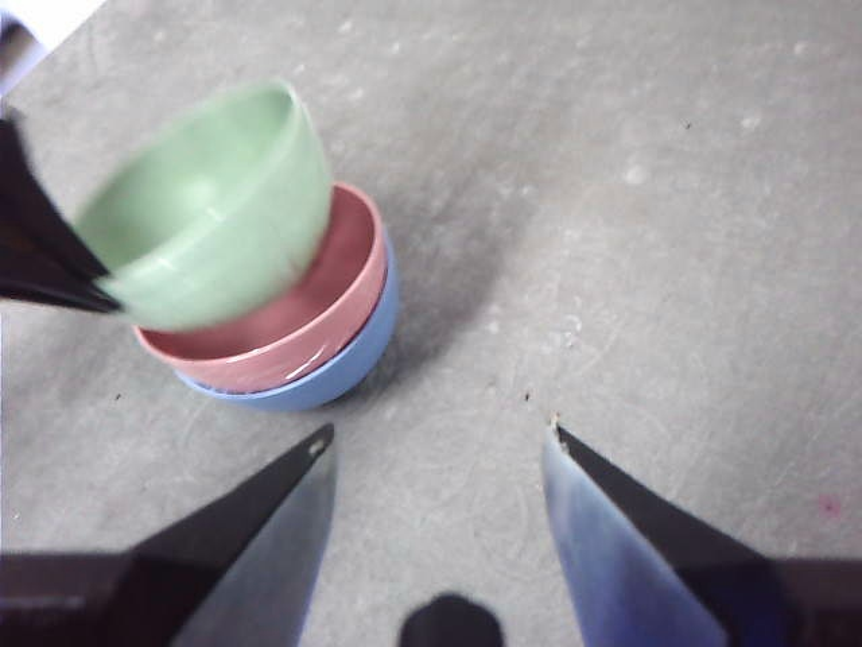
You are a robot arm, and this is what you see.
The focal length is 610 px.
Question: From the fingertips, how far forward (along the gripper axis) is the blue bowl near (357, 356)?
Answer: about 18.5 centimetres

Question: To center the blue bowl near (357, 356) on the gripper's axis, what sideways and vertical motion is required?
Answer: left 4.5 centimetres / down 6.4 centimetres

